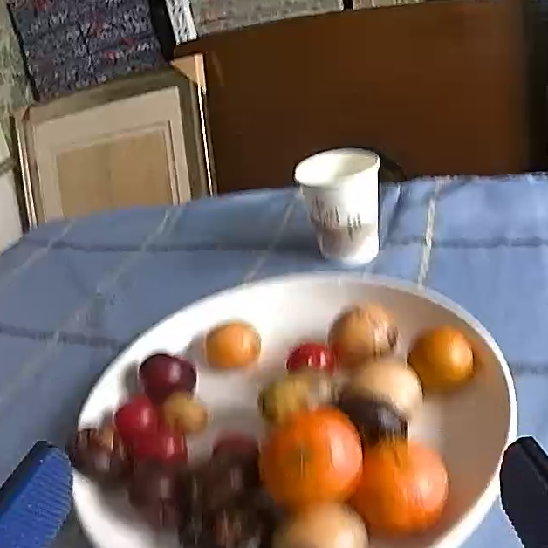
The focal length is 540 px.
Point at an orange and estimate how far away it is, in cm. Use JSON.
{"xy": [311, 456], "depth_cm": 21.6}
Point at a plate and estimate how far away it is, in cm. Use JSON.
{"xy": [470, 425], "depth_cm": 27.6}
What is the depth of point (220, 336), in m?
0.362
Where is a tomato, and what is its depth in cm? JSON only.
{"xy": [311, 354], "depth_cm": 32.8}
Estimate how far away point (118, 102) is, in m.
1.325
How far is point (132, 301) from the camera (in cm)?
49.1
